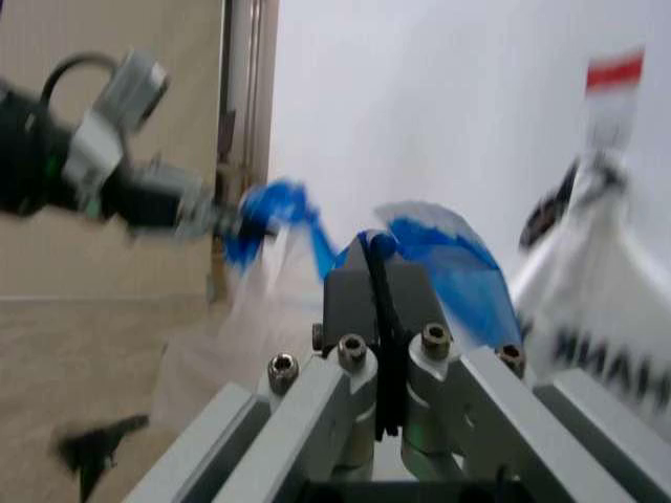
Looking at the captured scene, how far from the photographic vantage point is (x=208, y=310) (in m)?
1.98

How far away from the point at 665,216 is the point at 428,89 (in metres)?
0.34

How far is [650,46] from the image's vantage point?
36.1cm

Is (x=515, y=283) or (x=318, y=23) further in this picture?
(x=318, y=23)

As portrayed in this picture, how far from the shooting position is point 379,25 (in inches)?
25.67

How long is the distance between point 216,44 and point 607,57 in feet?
6.72

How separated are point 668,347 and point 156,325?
1.81m

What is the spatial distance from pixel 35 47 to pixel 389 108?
1.85 m

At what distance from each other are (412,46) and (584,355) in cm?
44.0

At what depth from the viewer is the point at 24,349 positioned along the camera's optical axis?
132.1 cm

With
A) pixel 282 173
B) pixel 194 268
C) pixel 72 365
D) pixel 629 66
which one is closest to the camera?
pixel 629 66

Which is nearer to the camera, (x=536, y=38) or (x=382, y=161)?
(x=536, y=38)

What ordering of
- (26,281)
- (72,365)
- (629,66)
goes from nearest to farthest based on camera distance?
(629,66) → (72,365) → (26,281)

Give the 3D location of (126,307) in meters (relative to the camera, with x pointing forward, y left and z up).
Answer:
(1.857, 1.114, -0.221)

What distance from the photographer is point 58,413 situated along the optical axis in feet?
3.30

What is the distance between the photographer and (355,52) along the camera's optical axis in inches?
27.54

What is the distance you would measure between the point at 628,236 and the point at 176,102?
82.04 inches

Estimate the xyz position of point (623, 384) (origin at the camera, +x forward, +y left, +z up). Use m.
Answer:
(0.361, -0.313, -0.105)

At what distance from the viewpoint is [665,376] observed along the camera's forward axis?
1.093 feet

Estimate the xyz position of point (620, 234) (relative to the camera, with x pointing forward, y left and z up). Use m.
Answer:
(0.367, -0.315, 0.016)

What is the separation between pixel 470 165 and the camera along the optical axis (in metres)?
0.51

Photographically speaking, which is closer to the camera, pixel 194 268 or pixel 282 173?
pixel 282 173

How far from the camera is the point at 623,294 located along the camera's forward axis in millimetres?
363
